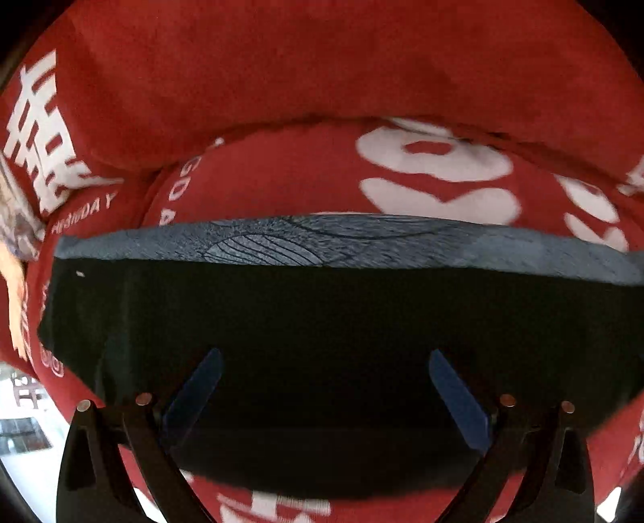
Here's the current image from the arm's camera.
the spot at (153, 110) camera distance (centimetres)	14.9
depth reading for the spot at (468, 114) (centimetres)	13.0
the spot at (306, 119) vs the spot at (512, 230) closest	spot at (512, 230)
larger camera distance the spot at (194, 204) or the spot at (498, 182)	spot at (194, 204)
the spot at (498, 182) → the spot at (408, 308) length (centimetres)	12.5
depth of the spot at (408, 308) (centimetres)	13.3
